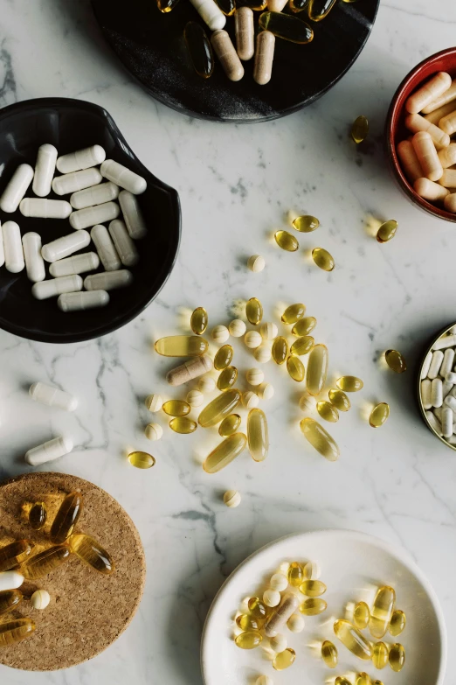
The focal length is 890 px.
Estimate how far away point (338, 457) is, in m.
0.392
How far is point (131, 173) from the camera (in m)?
0.360
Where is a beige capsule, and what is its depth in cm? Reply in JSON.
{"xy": [264, 57], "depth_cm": 36.1}
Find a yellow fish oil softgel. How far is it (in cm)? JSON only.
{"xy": [258, 435], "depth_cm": 38.0}
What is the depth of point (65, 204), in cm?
36.6
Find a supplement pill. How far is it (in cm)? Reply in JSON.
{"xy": [44, 170], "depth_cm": 36.3}
